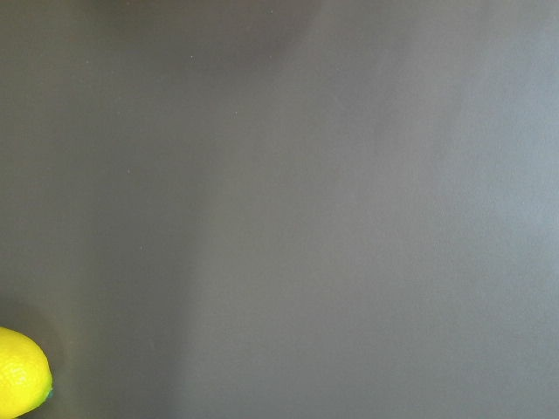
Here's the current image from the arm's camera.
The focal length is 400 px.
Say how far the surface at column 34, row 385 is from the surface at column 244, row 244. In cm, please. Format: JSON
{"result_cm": 19.9}
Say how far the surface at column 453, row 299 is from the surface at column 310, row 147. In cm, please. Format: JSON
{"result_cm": 18.8}
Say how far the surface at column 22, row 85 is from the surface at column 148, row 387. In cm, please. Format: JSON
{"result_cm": 27.3}
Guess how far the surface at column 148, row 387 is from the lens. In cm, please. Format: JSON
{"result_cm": 35.0}
